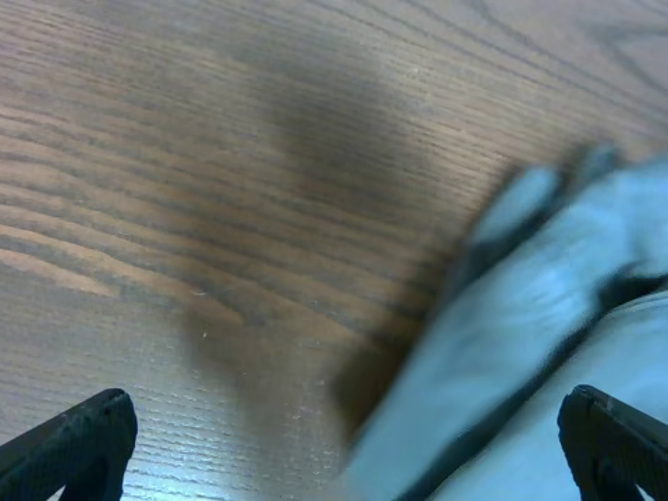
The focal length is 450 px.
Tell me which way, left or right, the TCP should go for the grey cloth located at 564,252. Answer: My answer: right.
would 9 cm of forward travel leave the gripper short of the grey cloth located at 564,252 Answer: yes
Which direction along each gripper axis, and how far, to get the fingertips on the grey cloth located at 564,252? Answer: It's 12.3 cm right, 4.2 cm down and 16.1 cm forward in the gripper's frame.
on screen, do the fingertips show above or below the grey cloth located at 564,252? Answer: In the 2D image, the fingertips are below the grey cloth located at 564,252.
